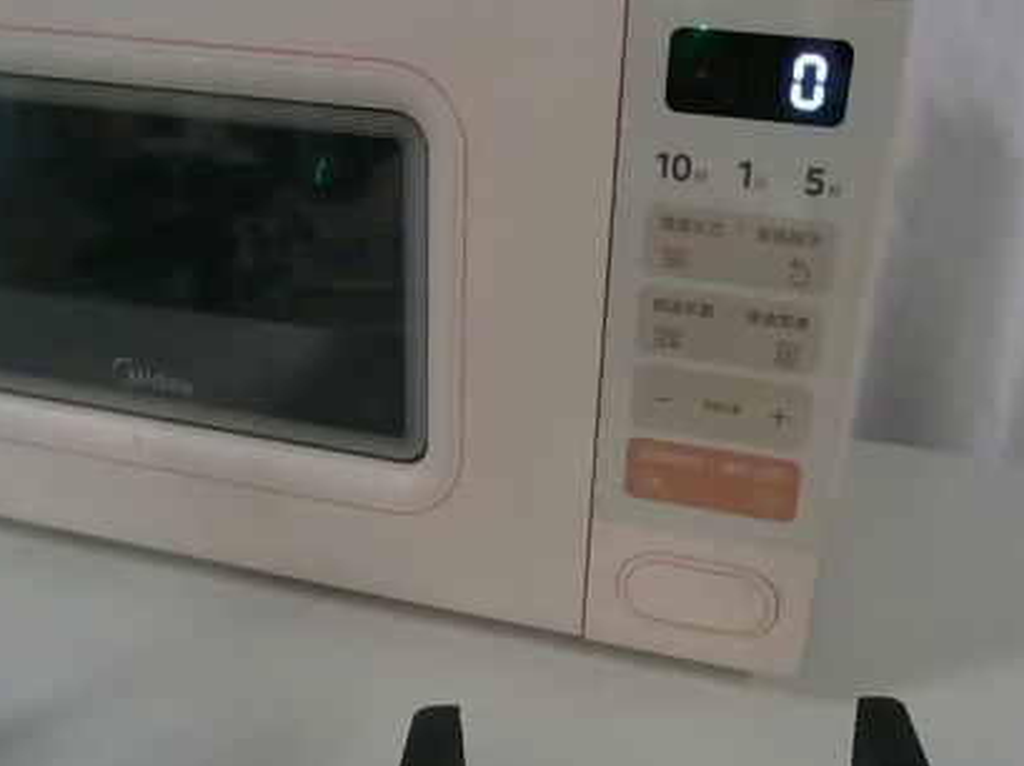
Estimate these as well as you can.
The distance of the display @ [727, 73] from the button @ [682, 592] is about 0.177 meters.
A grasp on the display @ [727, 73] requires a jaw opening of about 0.023 meters.
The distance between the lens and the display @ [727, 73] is 0.288 meters.
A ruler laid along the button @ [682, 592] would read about 0.056 meters.
